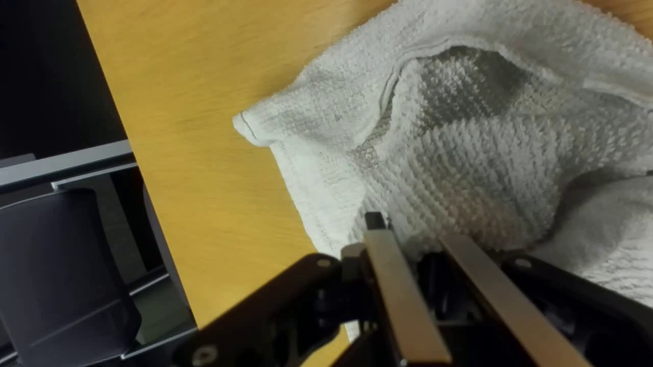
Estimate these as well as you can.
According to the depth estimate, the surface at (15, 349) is 1.051 metres from the camera.
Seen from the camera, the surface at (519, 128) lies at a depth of 0.139 metres.
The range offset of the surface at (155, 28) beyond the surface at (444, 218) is 0.261 metres.
